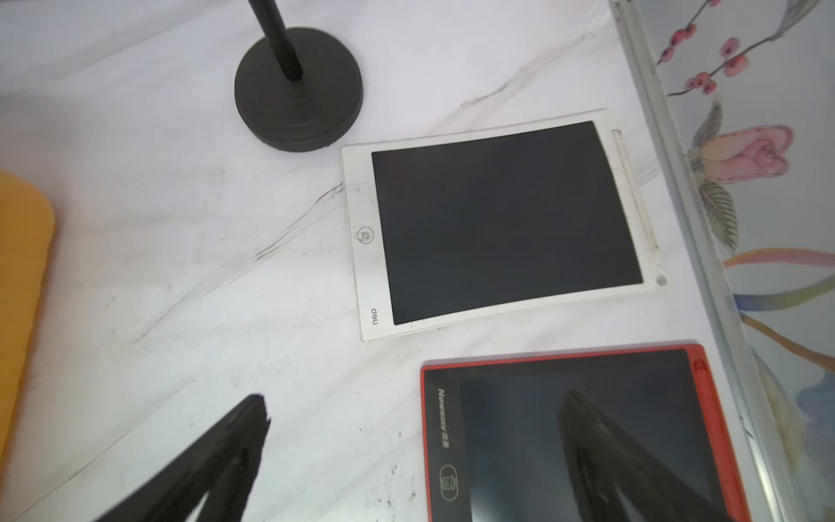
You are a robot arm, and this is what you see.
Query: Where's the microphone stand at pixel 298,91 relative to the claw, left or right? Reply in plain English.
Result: The microphone stand at pixel 298,91 lies to the gripper's left.
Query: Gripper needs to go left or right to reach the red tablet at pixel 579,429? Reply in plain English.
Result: In the photo, the red tablet at pixel 579,429 is found to the right of the gripper.
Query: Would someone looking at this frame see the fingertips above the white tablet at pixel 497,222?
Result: No.
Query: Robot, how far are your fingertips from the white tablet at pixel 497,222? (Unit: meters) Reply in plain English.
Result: The distance separating the white tablet at pixel 497,222 from the fingertips is 0.189 m.
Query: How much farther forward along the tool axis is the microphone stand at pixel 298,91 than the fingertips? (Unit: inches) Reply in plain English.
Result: In the pointing direction, the distance still to close between the jaws and the microphone stand at pixel 298,91 is 8.8 in.
